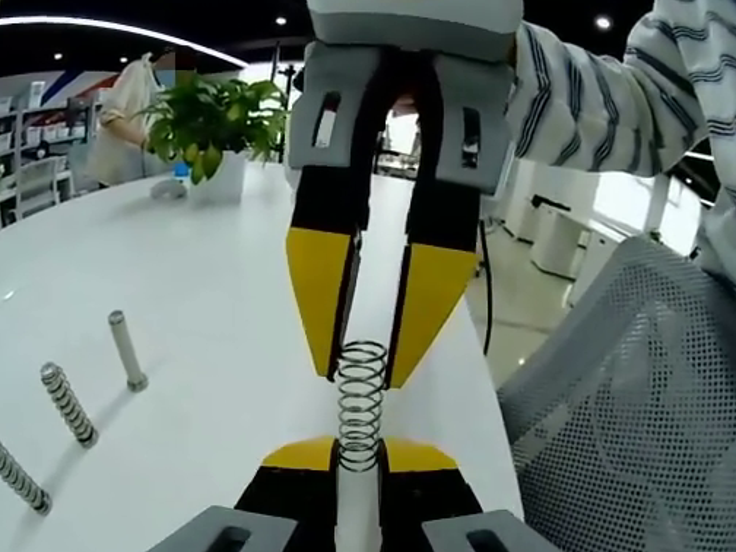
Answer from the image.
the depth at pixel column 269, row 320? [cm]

26.9 cm.

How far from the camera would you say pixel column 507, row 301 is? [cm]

248.7 cm.

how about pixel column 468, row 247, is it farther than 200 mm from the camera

No.

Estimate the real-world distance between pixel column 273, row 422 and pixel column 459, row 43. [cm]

21.7 cm.

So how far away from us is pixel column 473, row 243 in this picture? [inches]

3.6 in.

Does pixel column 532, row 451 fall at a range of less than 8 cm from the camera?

No.

